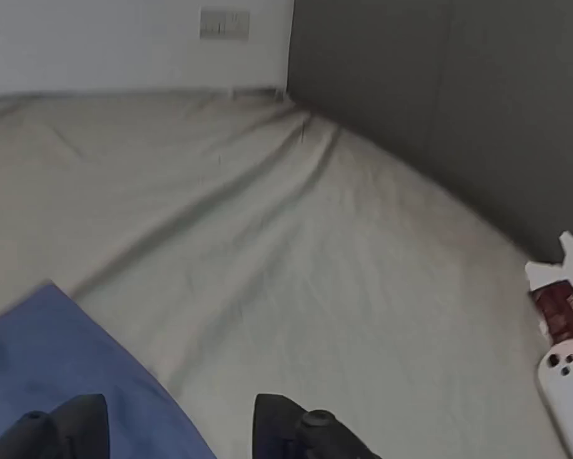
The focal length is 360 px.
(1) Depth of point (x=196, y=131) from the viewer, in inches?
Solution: 29.1 in.
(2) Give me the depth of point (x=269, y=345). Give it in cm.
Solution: 28.2 cm.
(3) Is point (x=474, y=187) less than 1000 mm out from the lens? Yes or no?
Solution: Yes.
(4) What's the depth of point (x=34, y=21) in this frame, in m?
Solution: 0.822 m.
